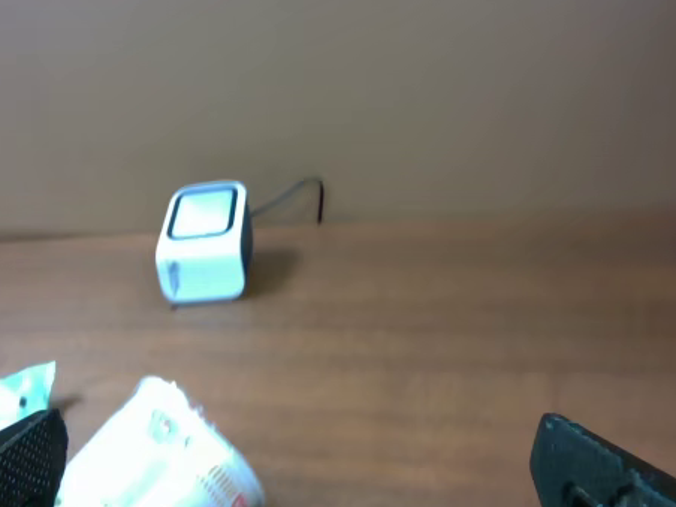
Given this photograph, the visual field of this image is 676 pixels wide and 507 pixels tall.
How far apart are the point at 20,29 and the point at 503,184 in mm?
614

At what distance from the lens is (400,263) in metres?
0.524

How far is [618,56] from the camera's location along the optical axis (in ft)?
1.663

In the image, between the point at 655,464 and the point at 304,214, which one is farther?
the point at 304,214

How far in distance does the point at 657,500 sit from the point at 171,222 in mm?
496

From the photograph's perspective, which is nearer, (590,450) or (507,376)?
(590,450)

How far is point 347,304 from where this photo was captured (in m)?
0.462

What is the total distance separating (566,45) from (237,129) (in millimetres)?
368

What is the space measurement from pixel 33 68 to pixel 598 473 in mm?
715

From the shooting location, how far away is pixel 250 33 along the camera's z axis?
1.754 feet

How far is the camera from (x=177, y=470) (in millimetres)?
219

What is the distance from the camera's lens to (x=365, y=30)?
521 millimetres

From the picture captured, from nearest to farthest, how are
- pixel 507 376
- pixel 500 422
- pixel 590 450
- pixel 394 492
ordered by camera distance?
1. pixel 590 450
2. pixel 394 492
3. pixel 500 422
4. pixel 507 376

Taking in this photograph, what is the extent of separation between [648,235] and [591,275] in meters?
0.106

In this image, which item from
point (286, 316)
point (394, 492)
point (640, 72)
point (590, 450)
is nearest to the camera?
point (590, 450)

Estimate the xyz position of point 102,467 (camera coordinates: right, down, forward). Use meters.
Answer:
(-0.110, 0.100, 0.217)

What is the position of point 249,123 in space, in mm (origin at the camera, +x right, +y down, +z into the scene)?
(-110, -159, 586)

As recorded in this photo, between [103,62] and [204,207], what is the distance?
0.238 m

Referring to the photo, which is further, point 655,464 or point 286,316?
point 286,316

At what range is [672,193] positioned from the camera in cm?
56.9

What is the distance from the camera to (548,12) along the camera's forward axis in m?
0.494

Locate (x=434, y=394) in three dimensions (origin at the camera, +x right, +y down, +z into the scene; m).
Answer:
(0.067, 0.099, 0.348)

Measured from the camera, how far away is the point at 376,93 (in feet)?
1.808
